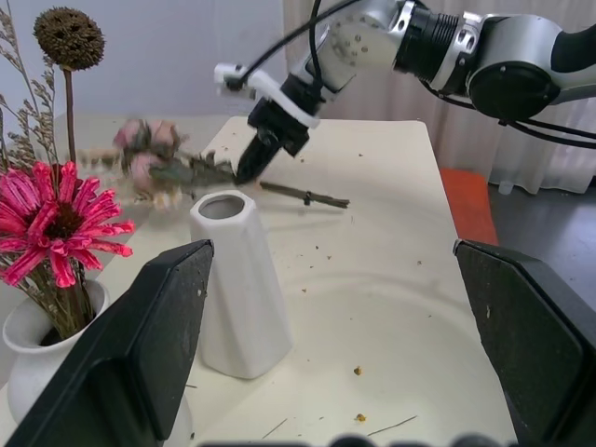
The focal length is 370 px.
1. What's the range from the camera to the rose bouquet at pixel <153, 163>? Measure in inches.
Around 15.3 inches.
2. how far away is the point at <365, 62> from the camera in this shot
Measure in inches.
Around 13.2 inches.
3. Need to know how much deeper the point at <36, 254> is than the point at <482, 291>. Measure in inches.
Around 2.1 inches.
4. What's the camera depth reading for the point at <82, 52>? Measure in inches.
Around 6.7 inches.
